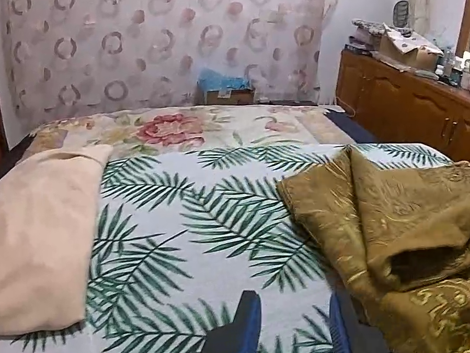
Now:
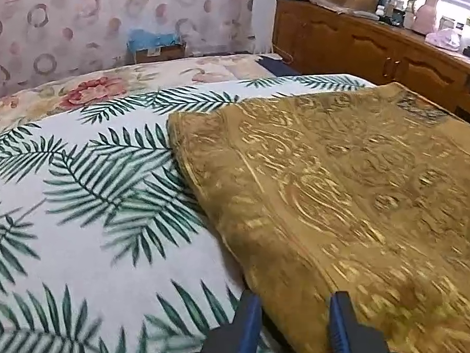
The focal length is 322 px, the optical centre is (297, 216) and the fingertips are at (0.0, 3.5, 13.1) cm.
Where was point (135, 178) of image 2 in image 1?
[268, 223]
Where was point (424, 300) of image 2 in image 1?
out of view
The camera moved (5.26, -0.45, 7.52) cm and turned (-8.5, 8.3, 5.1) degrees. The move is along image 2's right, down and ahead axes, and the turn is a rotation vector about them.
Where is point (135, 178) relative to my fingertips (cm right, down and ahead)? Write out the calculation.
Match in image 1: (268, 223)
Lens distortion: too large to triangulate
Estimated depth: about 23.0 cm
Right of the camera: about -12.8 cm
Down from the camera: about -3.0 cm
From the fingertips = (right, down, depth) - fingertips = (-12.8, -3.0, 23.0) - (0.0, 3.5, 13.1) = (-12.8, -6.5, 9.9) cm
Between the fingers? no
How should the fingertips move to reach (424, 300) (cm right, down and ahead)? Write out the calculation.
Match in image 1: out of view, so can't triangulate
Estimated depth: about 14.4 cm
Right of the camera: about 6.2 cm
Down from the camera: about 4.1 cm
From the fingertips = (right, down, depth) - fingertips = (6.2, 4.1, 14.4) - (0.0, 3.5, 13.1) = (6.2, 0.6, 1.3) cm
Between the fingers? no
